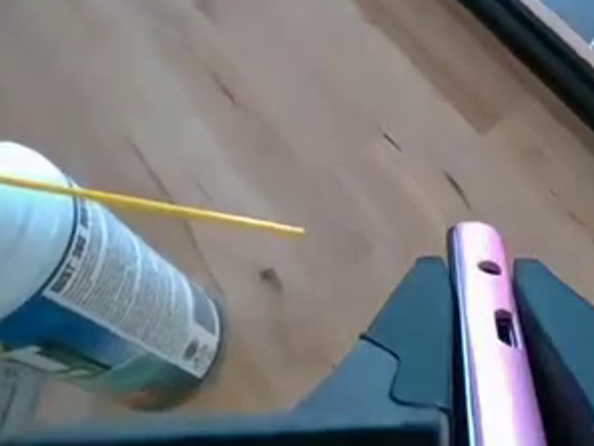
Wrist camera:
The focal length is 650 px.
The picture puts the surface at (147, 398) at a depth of 334 millimetres.
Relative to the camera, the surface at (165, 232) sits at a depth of 404 millimetres.
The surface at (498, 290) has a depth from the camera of 90 millimetres.
